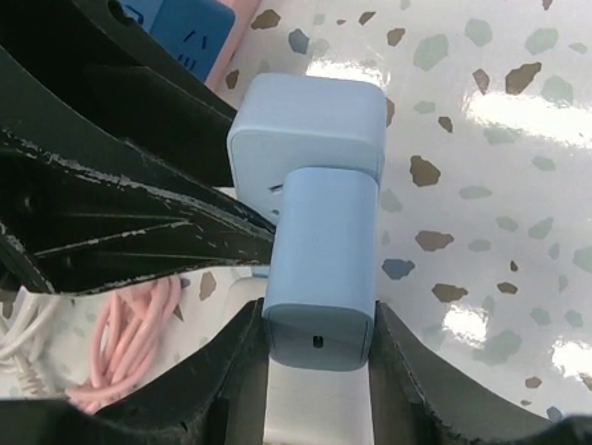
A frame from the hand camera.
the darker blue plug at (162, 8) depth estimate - 25.1cm
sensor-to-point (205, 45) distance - 29.0cm
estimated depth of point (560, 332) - 26.6cm
